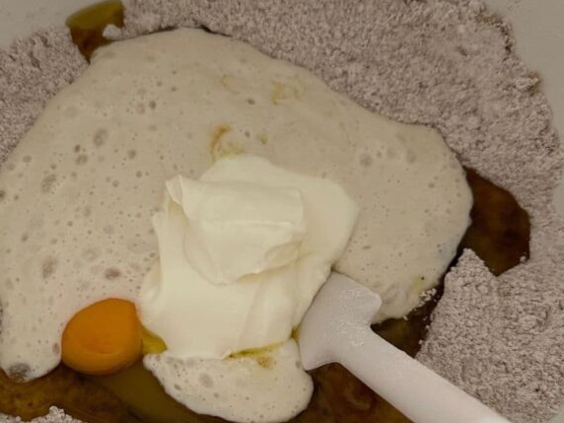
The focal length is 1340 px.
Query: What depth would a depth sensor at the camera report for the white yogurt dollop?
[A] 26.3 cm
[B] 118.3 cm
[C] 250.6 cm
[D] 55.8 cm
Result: D
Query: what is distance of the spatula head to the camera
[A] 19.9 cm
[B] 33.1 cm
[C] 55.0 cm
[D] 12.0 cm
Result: C
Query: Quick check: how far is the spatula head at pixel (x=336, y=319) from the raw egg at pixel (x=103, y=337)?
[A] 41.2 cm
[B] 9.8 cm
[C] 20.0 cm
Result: B
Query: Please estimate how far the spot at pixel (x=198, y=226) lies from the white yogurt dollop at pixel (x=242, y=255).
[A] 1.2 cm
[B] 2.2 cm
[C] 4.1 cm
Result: B
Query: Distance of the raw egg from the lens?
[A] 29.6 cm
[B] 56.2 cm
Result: B
